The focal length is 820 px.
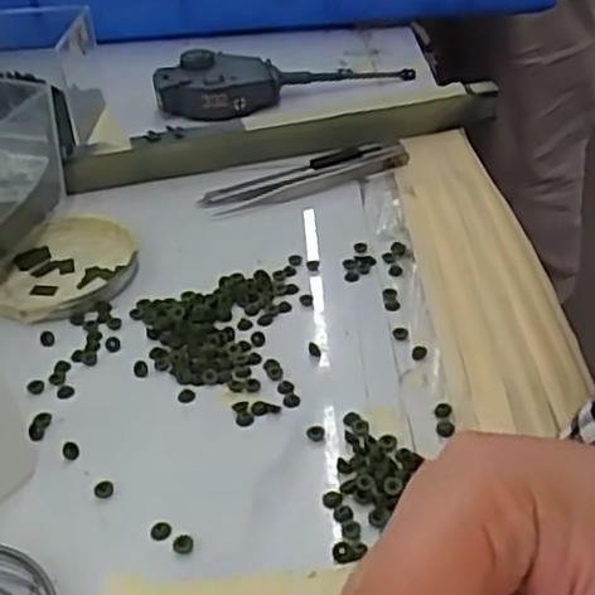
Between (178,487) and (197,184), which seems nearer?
(178,487)

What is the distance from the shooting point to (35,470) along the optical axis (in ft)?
1.083

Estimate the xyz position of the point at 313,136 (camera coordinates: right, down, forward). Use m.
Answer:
(0.010, -0.102, 0.515)

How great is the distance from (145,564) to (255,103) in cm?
36.2

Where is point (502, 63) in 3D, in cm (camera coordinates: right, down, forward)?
(27.2, -31.1, 106.0)

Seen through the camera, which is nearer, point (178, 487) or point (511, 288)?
point (178, 487)

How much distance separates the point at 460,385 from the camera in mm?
347

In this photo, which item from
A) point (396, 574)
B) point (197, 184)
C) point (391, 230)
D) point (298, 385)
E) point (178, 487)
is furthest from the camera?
point (197, 184)

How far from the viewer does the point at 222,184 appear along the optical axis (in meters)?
0.498

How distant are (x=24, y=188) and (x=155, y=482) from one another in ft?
0.656

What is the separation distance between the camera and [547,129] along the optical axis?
1184 millimetres

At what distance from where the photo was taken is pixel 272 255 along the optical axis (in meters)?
0.509

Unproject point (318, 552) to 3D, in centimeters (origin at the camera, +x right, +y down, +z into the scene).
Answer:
(0.7, 8.9, 29.1)

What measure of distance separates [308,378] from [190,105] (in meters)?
0.284

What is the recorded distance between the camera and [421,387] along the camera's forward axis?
0.351 metres

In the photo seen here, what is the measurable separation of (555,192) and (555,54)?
25.6 cm

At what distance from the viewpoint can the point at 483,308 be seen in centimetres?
38.1

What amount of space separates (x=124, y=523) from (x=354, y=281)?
0.546 feet

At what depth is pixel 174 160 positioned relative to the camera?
0.507 meters

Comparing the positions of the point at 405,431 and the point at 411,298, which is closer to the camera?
the point at 405,431

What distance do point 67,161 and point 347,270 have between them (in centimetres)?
19.1

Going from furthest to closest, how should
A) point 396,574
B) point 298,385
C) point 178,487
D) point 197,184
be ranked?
point 197,184 → point 298,385 → point 178,487 → point 396,574

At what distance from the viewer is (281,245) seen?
50.5 centimetres
